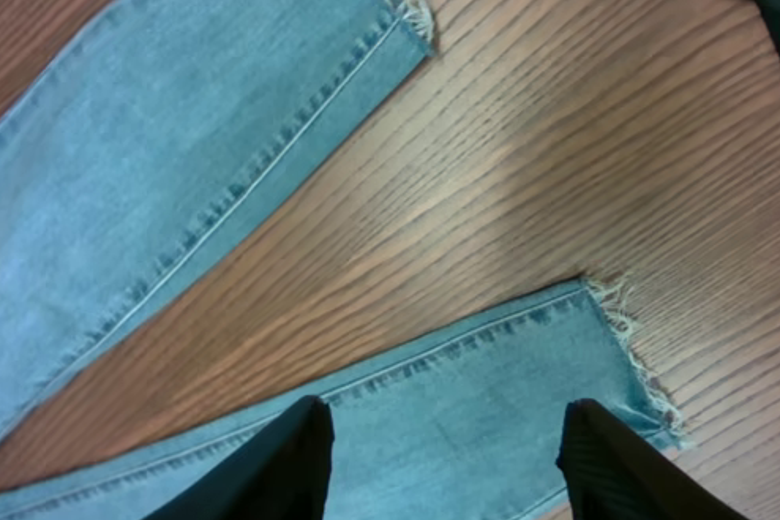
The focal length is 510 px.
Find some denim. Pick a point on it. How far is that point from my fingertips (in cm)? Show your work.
Where the fingertips would meet: at (444, 426), depth ≈ 9.5 cm
Denim: at (213, 84), depth ≈ 29.7 cm
Forward = object depth - fingertip depth = 29.7 - 9.5 = 20.2 cm
Right of the fingertips ≈ -13.5 cm
Down from the fingertips ≈ -12.4 cm
Straight-line distance = √(forward² + right² + down²) = √(20.2² + (-13.5)² + (-12.4)²) = 27.3 cm
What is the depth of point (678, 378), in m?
0.309
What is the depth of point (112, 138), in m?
0.313
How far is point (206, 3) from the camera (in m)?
0.285
